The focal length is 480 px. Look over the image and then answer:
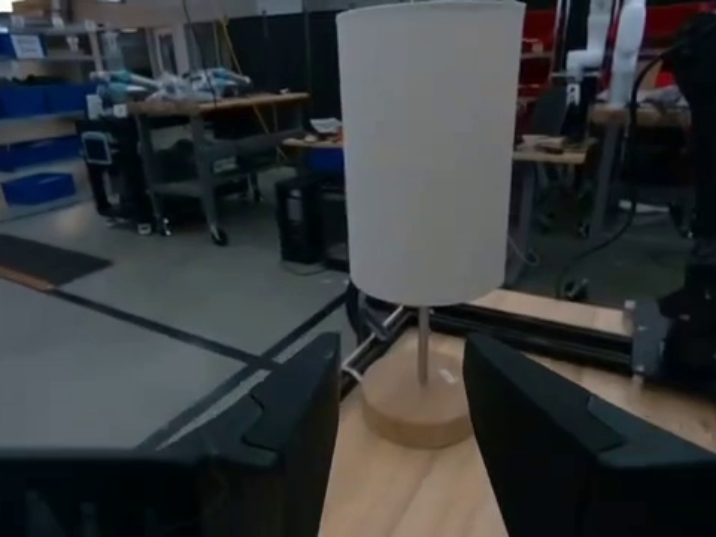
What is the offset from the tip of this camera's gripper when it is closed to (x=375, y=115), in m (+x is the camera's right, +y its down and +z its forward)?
(0.003, -0.143, 0.281)

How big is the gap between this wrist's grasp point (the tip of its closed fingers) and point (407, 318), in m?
0.640

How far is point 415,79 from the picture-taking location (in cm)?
36.9

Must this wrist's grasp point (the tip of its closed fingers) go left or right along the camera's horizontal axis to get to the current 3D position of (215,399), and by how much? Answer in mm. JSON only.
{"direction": "left", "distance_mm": 588}

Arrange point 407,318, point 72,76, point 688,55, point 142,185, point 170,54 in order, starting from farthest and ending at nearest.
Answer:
point 72,76
point 170,54
point 142,185
point 407,318
point 688,55

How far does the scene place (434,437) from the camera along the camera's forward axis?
0.499 meters

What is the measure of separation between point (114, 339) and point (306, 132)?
6.197 ft

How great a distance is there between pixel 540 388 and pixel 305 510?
4.1 centimetres

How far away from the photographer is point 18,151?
4.923 metres

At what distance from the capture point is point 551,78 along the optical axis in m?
3.119

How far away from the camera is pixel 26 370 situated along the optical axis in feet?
7.100

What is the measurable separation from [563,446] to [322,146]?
10.213 ft

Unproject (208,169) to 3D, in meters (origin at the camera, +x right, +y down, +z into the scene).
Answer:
(-1.086, -0.719, 3.517)

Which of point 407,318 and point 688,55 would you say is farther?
point 407,318

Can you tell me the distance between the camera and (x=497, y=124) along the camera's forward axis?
0.399 meters

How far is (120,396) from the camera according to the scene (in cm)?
197.8

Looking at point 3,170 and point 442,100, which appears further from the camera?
point 3,170

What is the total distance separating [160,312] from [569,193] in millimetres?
2796

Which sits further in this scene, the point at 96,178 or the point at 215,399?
the point at 96,178

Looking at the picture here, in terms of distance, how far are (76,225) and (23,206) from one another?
1101mm

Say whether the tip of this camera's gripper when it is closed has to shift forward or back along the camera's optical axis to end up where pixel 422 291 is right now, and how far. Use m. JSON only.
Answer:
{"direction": "forward", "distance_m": 0.325}

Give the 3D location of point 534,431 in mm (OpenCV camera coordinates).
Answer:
(27, 25, 72)

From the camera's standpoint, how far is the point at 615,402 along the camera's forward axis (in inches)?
22.16

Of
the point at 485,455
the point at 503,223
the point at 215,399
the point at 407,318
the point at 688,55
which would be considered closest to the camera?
the point at 485,455

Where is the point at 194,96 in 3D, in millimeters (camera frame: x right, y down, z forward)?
(-1164, -1229, 3455)

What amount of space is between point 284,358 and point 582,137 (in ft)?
6.598

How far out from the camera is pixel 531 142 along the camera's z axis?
2781 millimetres
